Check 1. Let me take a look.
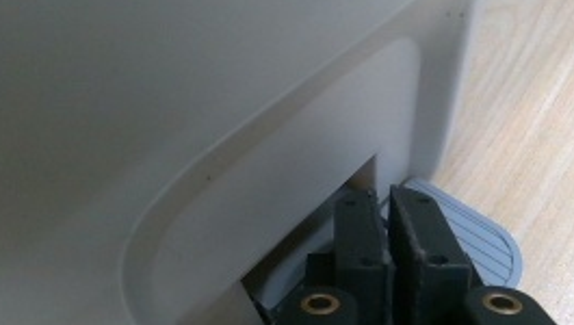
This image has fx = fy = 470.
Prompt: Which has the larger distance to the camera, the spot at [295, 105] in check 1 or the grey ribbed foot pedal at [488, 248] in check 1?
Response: the grey ribbed foot pedal at [488, 248] in check 1

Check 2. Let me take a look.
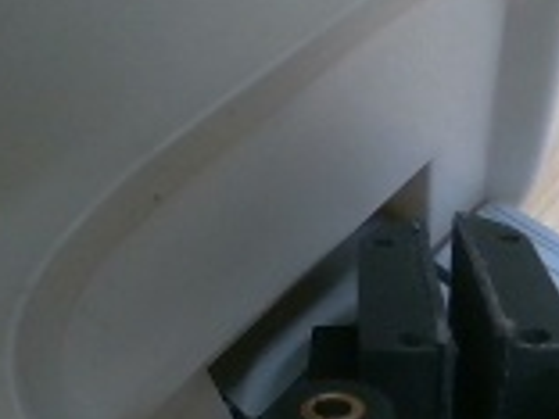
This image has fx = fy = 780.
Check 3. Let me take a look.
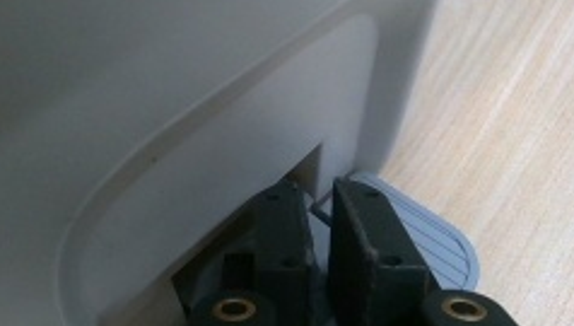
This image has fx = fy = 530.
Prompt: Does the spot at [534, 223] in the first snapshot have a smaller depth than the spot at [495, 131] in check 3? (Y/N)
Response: Y

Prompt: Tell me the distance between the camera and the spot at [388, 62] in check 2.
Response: 74 mm

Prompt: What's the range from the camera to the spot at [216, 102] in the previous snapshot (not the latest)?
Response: 61 mm

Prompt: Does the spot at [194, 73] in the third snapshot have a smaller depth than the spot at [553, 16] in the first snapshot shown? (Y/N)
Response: Y

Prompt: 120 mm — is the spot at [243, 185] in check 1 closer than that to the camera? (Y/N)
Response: Y

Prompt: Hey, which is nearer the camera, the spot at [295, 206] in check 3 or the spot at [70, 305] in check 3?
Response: the spot at [70, 305] in check 3

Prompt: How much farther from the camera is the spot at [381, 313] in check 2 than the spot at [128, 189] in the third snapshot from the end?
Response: 23 mm

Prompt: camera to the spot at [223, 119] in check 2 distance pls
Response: 63 mm

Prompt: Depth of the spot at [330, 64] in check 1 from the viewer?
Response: 68 mm

